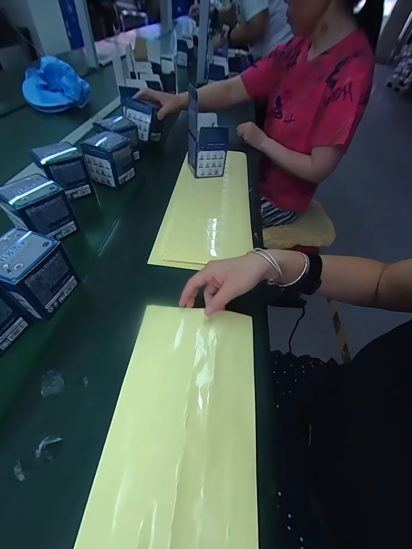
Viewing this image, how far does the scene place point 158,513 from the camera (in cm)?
22.3

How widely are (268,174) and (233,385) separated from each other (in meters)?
0.752

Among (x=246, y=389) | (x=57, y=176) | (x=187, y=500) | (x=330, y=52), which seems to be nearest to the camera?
(x=187, y=500)

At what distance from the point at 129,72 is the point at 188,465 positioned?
3.628 ft

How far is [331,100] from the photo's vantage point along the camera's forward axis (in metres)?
0.629

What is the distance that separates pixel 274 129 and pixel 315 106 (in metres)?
0.140

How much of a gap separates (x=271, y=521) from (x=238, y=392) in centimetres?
22.9

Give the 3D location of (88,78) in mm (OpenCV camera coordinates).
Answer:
(-669, -1119, 1340)

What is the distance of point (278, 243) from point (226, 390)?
78.0 centimetres

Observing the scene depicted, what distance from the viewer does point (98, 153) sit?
1.712ft

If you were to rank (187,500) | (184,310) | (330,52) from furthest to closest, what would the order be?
(330,52) → (184,310) → (187,500)

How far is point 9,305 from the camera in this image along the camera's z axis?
0.983ft

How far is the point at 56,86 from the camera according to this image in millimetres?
921

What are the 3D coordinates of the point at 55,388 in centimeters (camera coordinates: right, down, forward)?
(-18.1, 13.7, 28.3)

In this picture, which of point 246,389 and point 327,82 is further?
point 327,82

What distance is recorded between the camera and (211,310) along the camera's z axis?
326 millimetres

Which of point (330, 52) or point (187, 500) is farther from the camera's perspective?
point (330, 52)

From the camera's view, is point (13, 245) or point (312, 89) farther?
point (312, 89)

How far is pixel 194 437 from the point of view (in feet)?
0.854

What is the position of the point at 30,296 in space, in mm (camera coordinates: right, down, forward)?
(-230, 29, 307)

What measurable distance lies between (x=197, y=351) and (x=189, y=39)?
191.1 centimetres

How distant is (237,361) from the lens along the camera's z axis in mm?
320

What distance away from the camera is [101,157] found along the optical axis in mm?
527
